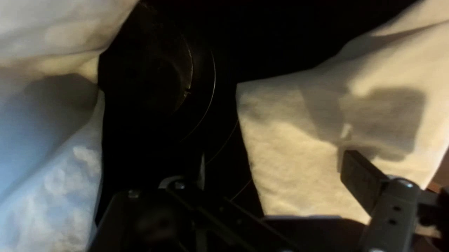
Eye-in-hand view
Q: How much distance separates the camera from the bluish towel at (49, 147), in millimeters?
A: 128 millimeters.
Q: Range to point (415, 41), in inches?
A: 5.1 inches.
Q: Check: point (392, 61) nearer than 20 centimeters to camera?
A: Yes.
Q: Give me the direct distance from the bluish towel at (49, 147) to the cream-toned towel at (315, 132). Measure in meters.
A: 0.148 meters.
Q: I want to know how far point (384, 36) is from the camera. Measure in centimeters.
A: 13.7 centimeters.
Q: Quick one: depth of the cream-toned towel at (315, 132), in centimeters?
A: 16.1 centimeters.
